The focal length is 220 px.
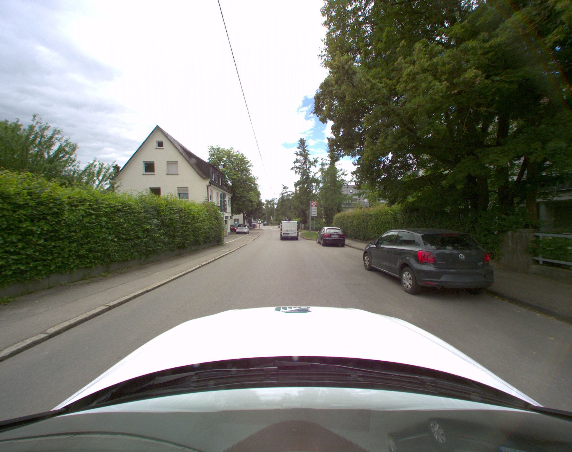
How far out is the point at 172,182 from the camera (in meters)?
23.5

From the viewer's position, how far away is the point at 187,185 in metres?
23.6

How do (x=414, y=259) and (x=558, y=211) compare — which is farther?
(x=558, y=211)

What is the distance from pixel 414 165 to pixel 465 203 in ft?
11.1

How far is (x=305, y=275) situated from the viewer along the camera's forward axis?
21.1 feet

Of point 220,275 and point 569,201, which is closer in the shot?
point 220,275

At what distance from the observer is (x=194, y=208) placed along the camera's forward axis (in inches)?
493

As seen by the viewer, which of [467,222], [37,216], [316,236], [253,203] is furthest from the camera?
[253,203]

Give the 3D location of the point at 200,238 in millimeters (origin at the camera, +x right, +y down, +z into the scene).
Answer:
(-5007, 732, 12967)

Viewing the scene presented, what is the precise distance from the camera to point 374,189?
1041cm

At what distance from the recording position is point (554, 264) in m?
5.57

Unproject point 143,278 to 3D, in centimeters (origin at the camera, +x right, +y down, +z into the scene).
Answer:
(-416, 151, 647)

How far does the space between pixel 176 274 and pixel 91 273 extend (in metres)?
2.12

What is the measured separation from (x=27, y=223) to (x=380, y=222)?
1487 cm

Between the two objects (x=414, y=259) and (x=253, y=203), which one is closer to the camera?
(x=414, y=259)

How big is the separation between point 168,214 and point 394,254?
9.18 metres

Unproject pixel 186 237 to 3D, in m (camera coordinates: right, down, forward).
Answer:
(-5.12, 0.60, 11.33)

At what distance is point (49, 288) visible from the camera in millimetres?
5118

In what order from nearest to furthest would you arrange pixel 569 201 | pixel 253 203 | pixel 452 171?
1. pixel 452 171
2. pixel 569 201
3. pixel 253 203

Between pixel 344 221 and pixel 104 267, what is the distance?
19.5m

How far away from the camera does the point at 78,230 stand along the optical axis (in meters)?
5.68

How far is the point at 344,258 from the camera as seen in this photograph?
972 cm

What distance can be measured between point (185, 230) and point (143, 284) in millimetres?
5637
